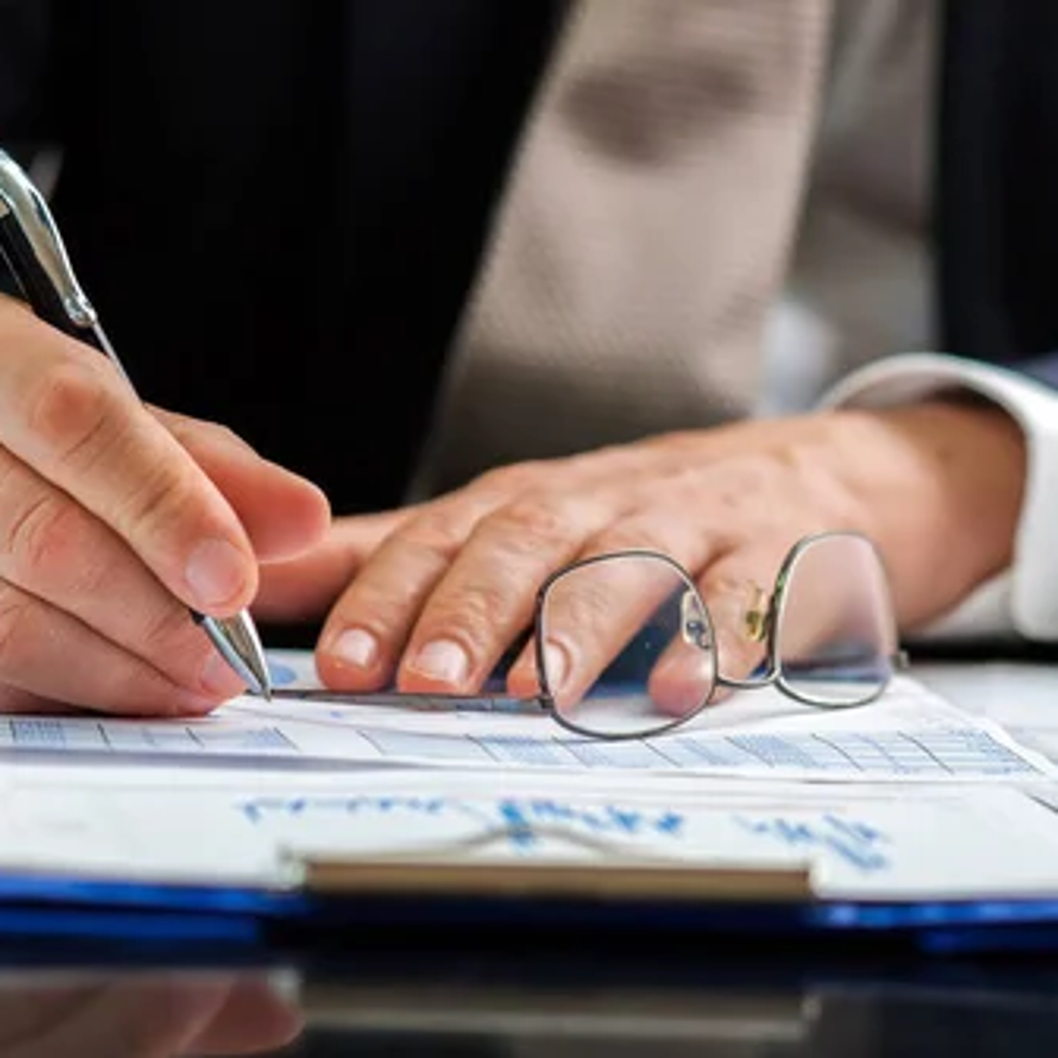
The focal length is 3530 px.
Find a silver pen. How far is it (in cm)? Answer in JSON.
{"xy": [70, 319], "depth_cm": 70.3}
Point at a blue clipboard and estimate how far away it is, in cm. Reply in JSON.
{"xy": [417, 921], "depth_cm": 57.5}
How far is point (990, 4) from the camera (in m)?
1.166
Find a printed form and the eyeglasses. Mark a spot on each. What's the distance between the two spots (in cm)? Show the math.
Printed form: pixel (332, 728), depth: about 69.8 cm
Eyeglasses: pixel (672, 640), depth: about 77.6 cm
Gap in the image plane: about 7.7 cm
Depth gap = 77.6 - 69.8 = 7.8 cm
Total distance = sqrt(gap in the image plane^2 + depth gap^2) = sqrt(7.7^2 + 7.8^2) = 11.0 cm
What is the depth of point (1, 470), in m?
0.695
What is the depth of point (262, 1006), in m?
0.546
